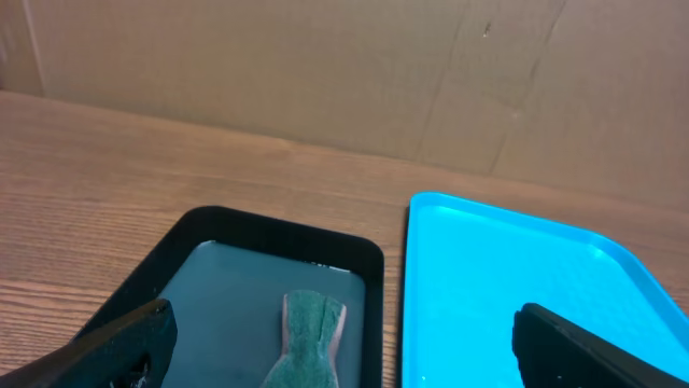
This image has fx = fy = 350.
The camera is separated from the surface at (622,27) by 527 mm.
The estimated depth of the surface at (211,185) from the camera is 435 mm.
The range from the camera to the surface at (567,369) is 74 mm.
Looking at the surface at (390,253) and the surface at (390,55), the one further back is the surface at (390,55).
